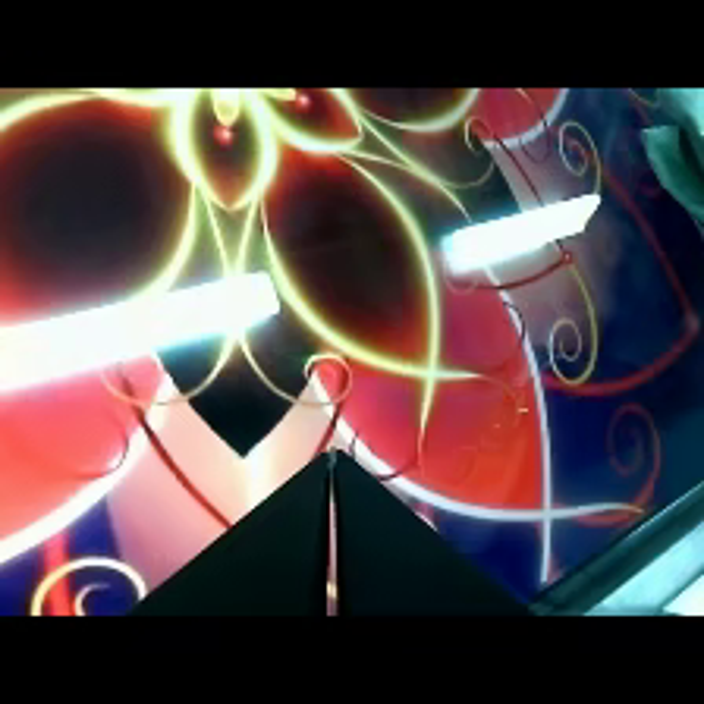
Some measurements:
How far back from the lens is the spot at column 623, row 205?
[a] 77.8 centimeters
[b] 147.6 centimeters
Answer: [a]
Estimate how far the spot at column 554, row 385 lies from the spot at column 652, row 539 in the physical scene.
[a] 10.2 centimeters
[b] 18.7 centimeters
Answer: [b]
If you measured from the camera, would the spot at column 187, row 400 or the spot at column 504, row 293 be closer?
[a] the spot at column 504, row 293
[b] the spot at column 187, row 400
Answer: [b]
